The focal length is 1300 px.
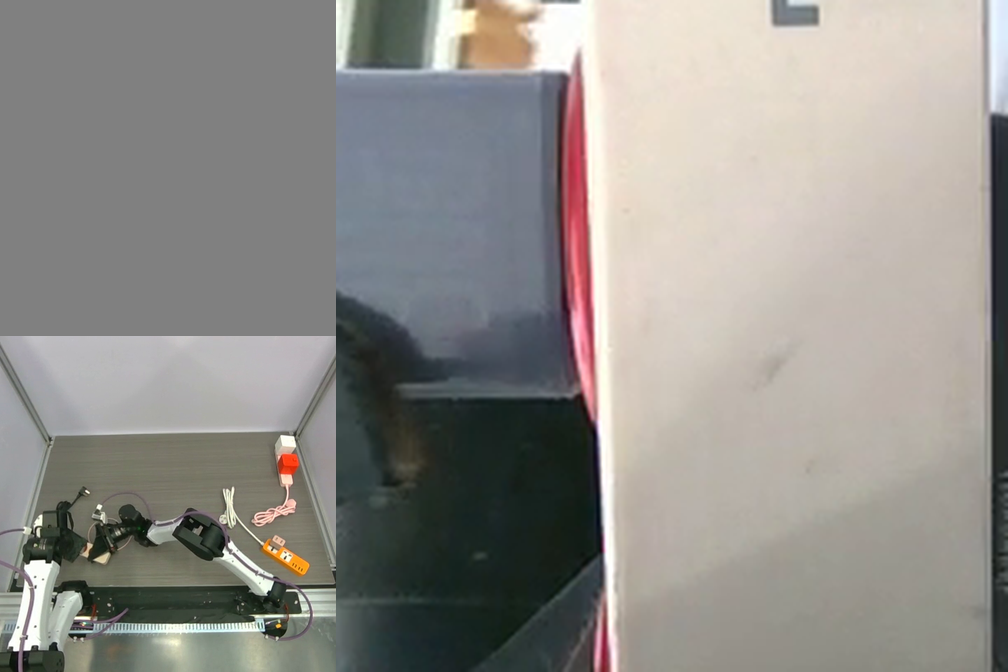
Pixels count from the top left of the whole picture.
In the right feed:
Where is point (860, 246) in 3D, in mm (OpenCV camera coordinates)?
(14, -7, 95)

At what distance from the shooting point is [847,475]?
9.4 cm

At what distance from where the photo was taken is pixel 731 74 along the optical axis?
0.317ft

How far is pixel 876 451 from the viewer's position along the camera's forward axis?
0.309ft

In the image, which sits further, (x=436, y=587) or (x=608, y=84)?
(x=436, y=587)

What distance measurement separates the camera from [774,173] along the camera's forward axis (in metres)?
0.096

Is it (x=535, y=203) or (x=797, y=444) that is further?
(x=535, y=203)

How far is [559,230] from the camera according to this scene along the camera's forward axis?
0.390 feet

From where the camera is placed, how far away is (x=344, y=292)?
4.72 inches

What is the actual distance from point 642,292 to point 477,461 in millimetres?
148

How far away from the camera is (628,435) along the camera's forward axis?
0.096 m

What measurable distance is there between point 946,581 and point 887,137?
3.3 cm

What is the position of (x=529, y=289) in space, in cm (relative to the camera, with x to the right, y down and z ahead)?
(-1.2, -0.4, 11.9)

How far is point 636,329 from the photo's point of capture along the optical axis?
0.316ft

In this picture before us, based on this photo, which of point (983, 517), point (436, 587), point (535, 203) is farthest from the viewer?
point (436, 587)
